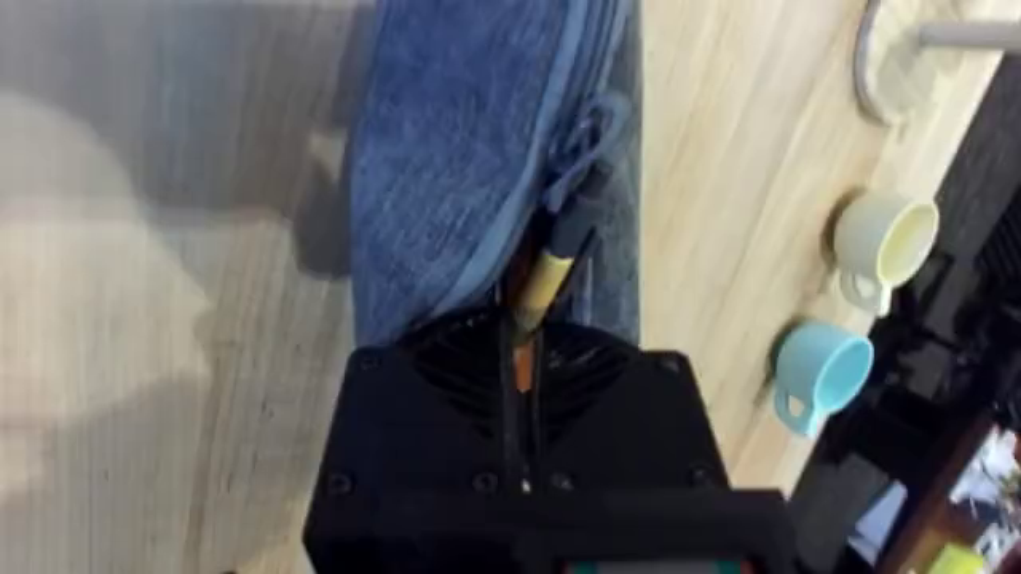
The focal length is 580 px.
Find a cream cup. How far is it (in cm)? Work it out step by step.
Position in the image: (886, 247)
Endpoints: (845, 298), (906, 197)
Apparent span = √((906 - 845)² + (298 - 197)²) = 118 px
True span ≈ 7.4 cm
Distance = focal length × true span / apparent span = 580 × 7.4 / 118 = 36.4 cm
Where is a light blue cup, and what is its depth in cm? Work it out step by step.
Position in the image: (822, 375)
Endpoints: (784, 423), (842, 327)
Apparent span = √((842 - 784)² + (423 - 327)²) = 112 px
True span ≈ 7.3 cm
Distance = focal length × true span / apparent span = 580 × 7.3 / 112 = 37.8 cm
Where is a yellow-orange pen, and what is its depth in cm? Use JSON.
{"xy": [543, 284], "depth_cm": 17.7}
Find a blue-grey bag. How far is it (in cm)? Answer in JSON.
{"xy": [461, 144], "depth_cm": 17.5}
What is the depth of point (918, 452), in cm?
113.9
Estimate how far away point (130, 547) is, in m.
0.234
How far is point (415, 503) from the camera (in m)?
0.111
